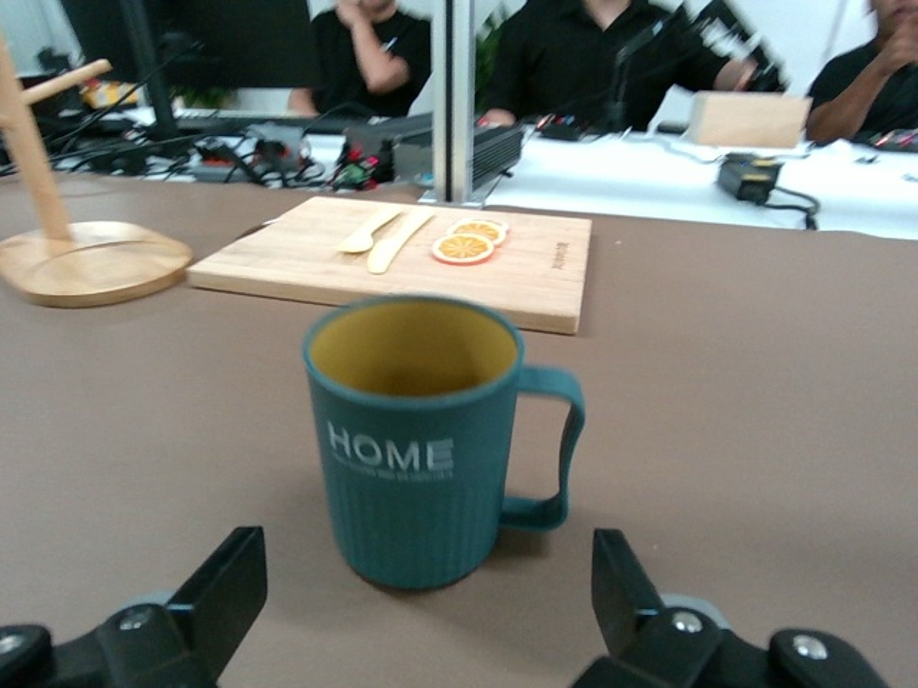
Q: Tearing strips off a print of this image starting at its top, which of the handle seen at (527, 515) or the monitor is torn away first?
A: The monitor.
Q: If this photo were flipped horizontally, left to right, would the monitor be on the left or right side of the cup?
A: Right.
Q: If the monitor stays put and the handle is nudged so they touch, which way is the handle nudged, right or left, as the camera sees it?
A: Left.
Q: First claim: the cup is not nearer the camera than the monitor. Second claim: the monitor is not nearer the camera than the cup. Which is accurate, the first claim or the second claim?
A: The second claim.
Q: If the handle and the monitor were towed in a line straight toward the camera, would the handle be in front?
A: Yes.
